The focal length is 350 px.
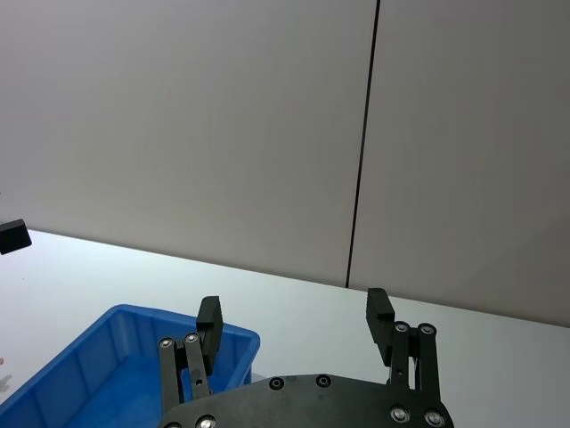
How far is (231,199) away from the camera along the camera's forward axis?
23.05 inches

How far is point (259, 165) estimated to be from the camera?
1.798 feet

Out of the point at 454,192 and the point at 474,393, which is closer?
the point at 474,393

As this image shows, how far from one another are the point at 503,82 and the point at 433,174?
133 millimetres

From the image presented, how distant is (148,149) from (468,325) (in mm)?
570

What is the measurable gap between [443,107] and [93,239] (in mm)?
671

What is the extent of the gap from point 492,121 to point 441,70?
90mm

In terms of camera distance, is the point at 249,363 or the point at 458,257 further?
the point at 458,257

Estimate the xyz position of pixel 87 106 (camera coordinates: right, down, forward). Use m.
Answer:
(-0.335, -0.185, 0.595)

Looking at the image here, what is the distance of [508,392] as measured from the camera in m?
0.390

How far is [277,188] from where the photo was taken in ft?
1.814

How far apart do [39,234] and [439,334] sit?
0.746 m

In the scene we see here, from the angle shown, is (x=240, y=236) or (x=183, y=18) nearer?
(x=183, y=18)

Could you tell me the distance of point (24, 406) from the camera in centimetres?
29.6

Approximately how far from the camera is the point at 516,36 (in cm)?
39.3

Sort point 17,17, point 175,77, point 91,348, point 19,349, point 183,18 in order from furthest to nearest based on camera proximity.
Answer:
point 17,17
point 175,77
point 183,18
point 19,349
point 91,348

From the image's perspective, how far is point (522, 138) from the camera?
42.8 centimetres

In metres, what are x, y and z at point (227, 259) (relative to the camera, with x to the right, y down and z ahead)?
(-0.101, 0.082, 0.631)

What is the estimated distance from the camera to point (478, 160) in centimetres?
45.2

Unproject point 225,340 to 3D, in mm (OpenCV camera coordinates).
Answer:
(-61, 133, 372)

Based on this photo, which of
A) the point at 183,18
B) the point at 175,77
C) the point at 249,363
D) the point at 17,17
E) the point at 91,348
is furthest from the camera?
the point at 17,17

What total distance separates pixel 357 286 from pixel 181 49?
458 millimetres

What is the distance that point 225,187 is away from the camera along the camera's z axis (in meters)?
0.580
